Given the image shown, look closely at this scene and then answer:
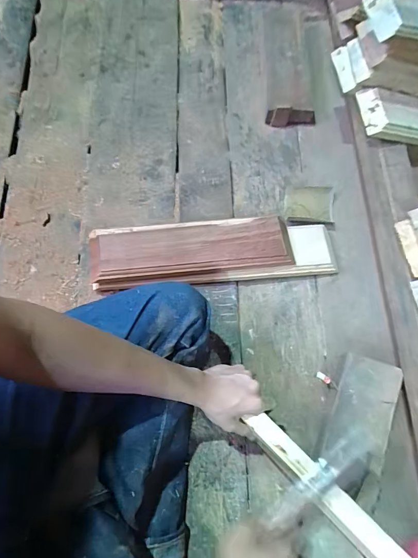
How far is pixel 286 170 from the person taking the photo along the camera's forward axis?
0.804 m

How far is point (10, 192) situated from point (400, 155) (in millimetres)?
800

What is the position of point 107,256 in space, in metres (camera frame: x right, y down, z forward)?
(-0.191, -0.036, 0.627)

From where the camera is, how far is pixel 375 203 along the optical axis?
71.0 cm

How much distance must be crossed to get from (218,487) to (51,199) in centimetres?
65.5

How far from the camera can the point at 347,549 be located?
467 mm

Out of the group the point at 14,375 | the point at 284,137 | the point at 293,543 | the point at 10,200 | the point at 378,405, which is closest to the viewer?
the point at 14,375

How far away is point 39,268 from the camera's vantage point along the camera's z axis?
665 mm

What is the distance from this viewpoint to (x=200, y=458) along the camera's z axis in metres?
0.551

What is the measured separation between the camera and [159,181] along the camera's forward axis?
2.519ft

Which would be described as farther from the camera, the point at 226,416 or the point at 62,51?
the point at 62,51

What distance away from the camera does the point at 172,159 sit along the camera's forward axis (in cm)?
79.5

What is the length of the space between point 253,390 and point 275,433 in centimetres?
7.1

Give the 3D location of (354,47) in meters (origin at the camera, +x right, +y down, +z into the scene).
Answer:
(0.277, -0.436, 0.747)

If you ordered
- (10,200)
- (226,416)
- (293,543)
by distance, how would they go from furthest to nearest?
(10,200) → (226,416) → (293,543)

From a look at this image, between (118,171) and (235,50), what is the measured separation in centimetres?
46.0

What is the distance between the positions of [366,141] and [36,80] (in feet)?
2.533

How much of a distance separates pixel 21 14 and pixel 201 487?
4.036 feet

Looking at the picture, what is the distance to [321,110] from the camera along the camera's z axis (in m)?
0.946

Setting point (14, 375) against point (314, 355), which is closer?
point (14, 375)

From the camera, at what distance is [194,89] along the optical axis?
88.9 cm

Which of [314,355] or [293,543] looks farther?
[314,355]

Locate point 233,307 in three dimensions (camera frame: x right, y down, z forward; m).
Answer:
(0.046, 0.063, 0.675)
